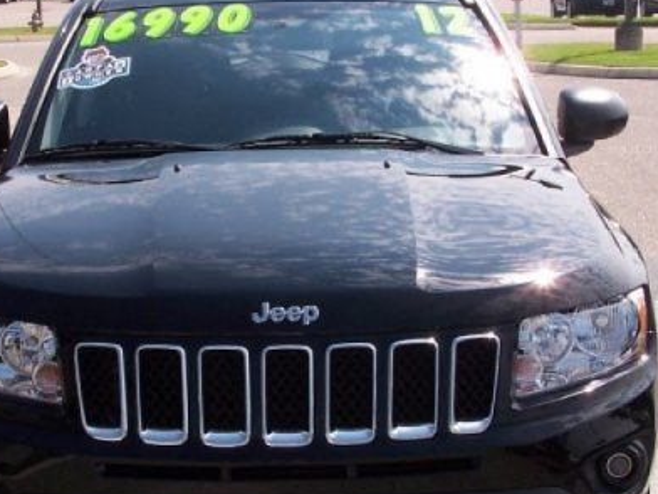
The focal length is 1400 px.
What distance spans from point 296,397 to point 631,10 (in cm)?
2144

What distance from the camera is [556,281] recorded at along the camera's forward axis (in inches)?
131

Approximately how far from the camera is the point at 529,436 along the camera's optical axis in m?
3.17

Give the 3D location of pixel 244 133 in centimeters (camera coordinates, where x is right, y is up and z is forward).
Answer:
(-27, 36, 445)

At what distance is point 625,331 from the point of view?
3446 mm

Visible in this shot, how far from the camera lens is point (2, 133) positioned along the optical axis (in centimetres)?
503

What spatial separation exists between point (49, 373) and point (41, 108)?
1677 mm

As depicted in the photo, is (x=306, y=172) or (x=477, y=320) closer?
(x=477, y=320)

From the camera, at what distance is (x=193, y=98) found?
4595 millimetres

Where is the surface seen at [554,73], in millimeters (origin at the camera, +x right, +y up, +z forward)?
(3412, 2622, 21478)

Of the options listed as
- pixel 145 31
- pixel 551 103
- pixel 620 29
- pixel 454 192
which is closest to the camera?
pixel 454 192

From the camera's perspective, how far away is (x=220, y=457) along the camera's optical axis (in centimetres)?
308

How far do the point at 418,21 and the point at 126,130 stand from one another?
1.16m

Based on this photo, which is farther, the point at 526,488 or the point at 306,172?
the point at 306,172

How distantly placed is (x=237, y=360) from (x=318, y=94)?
1667 mm

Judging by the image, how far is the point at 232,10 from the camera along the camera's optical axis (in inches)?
198

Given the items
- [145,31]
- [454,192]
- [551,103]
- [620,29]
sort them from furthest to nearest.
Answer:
[620,29]
[551,103]
[145,31]
[454,192]

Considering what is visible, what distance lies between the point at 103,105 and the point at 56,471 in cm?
181

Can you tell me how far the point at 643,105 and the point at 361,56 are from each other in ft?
43.0

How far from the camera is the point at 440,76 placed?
15.4 feet

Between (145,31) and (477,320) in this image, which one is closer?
(477,320)

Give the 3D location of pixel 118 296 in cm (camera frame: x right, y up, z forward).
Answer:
(-49, -11, 322)

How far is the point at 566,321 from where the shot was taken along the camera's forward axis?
10.9 feet
